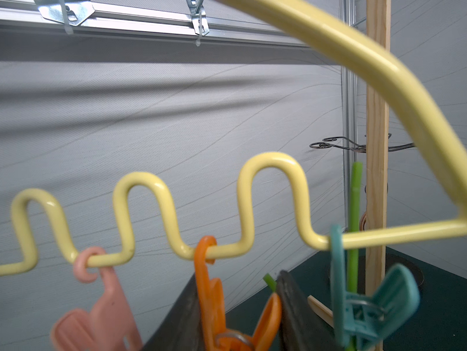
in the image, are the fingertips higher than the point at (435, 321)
Yes.
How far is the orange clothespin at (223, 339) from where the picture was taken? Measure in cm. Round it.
8cm.
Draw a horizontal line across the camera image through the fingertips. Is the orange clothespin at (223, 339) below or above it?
Below.
